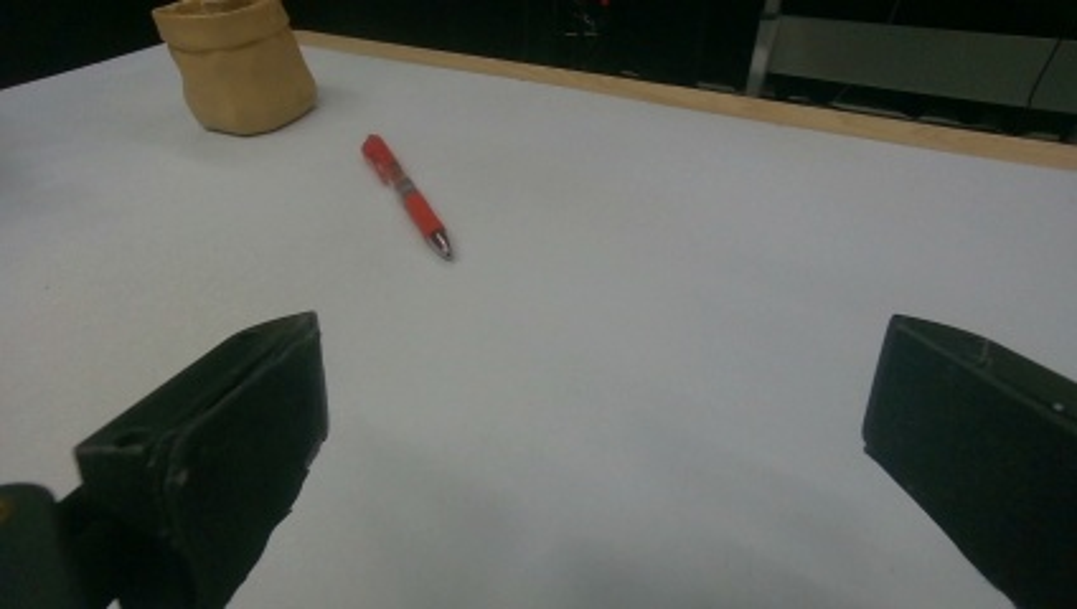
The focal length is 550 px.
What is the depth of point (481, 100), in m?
0.42
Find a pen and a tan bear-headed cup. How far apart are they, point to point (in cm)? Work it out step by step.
Pen: pixel (382, 161), depth ≈ 32.7 cm
Tan bear-headed cup: pixel (229, 39), depth ≈ 34.0 cm
Difference in the image plane ≈ 12.7 cm
Depth difference = 34.0 − 32.7 = 1.3 cm
Distance = √(difference in the image plane² + depth difference²) = √(12.7² + 1.3²) = 12.8 cm
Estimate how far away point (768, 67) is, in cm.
159.7
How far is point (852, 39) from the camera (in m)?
1.43
